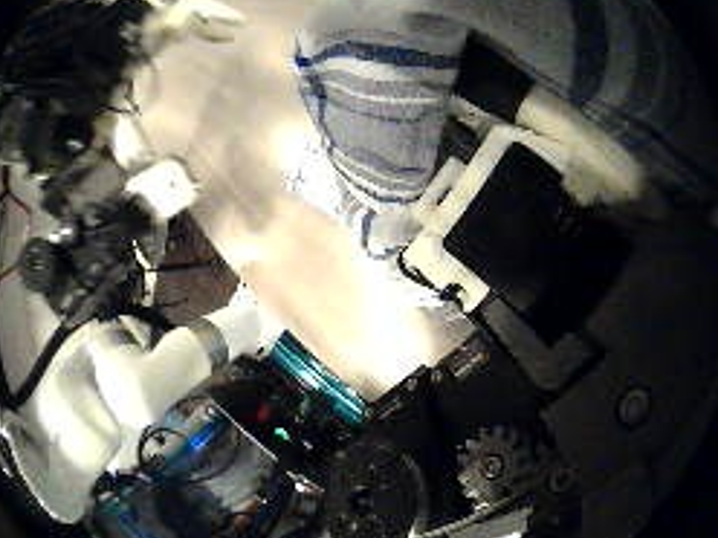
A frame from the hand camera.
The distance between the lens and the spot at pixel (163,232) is 86.9cm.
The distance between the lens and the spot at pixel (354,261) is 25.0cm.
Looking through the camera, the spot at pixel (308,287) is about 27.6cm away.
